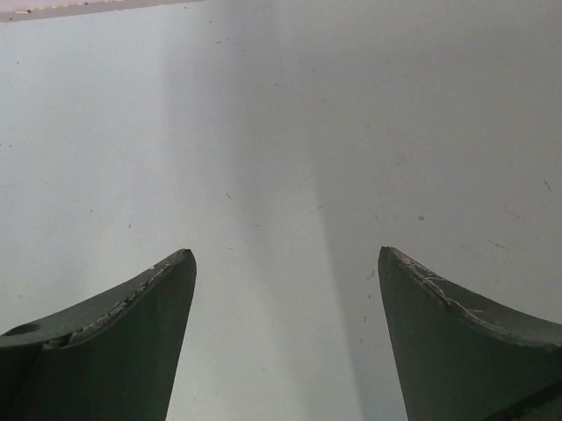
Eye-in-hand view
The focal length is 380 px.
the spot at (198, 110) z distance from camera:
0.32 m
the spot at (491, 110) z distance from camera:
0.31 m
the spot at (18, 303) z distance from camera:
0.27 m
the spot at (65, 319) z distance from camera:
0.08 m
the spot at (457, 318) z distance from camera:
0.08 m
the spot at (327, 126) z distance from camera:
0.31 m
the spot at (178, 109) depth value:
0.32 m
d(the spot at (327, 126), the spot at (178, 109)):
0.13 m
